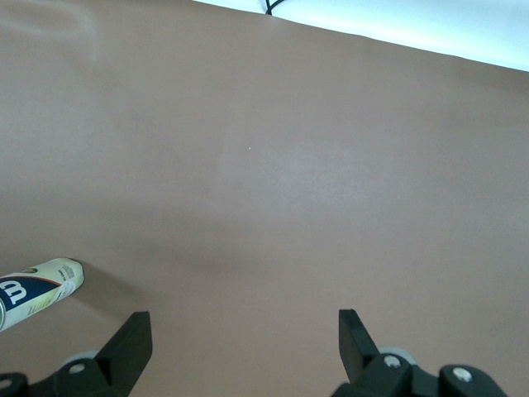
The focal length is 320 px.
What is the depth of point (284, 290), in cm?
64.0
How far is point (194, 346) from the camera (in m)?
0.639
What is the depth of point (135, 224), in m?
0.633
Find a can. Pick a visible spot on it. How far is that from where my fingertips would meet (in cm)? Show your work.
Where the fingertips would meet: pixel (245, 316), depth ≈ 16.4 cm
Can: pixel (30, 289), depth ≈ 47.9 cm
Ahead = object depth - fingertip depth = 47.9 - 16.4 = 31.5 cm
Right of the fingertips ≈ -34.6 cm
Down from the fingertips ≈ 7.6 cm
Straight-line distance = sqrt(ahead^2 + right^2 + down^2) = sqrt(31.5^2 + (-34.6)^2 + 7.6^2) = 47.4 cm
